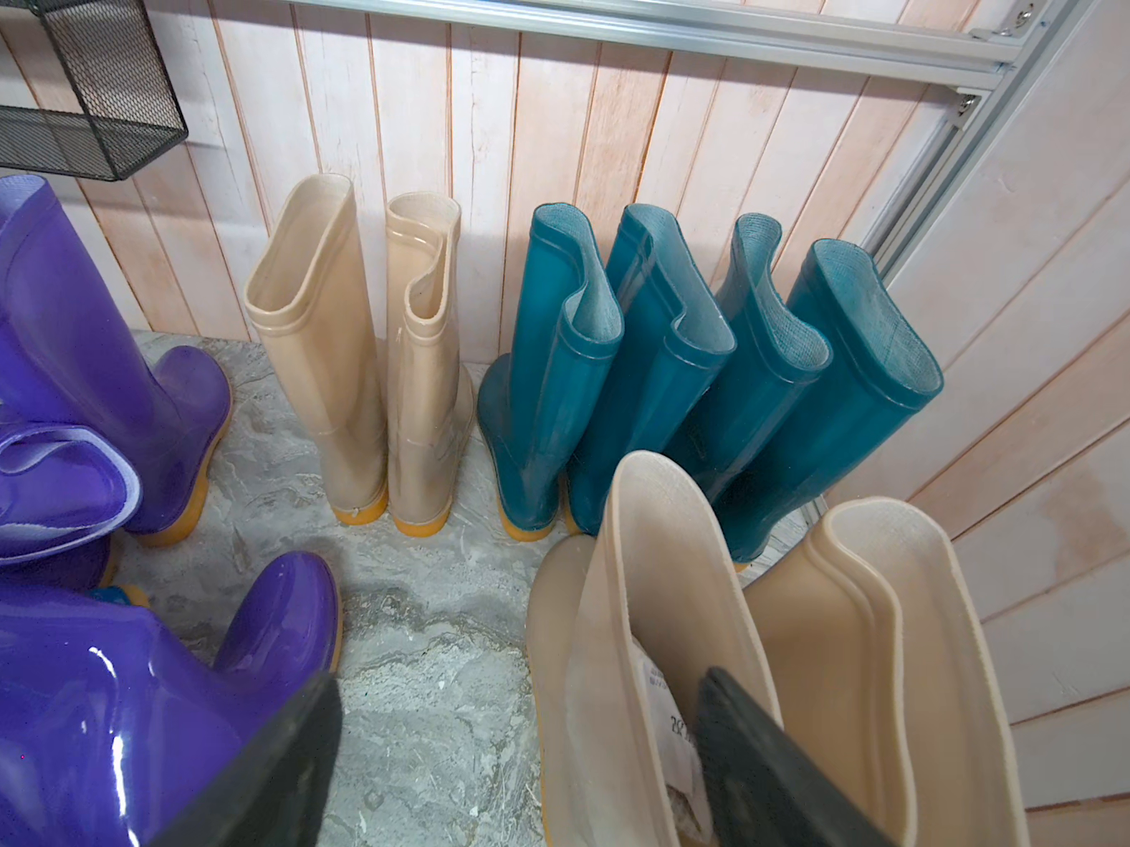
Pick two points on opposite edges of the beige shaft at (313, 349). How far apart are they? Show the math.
True size ≈ 27.8 cm
Endpoints: (290, 193), (340, 520)
Apparent size = √((340 − 290)² + (520 − 193)²) = 331 px
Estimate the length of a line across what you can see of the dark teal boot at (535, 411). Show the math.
True size ≈ 27.0 cm
Endpoints: (502, 520), (591, 230)
Apparent size = √((591 − 502)² + (520 − 230)²) = 303 px
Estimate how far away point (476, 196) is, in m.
0.546
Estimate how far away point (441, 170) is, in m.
0.531
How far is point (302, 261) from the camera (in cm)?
34.0
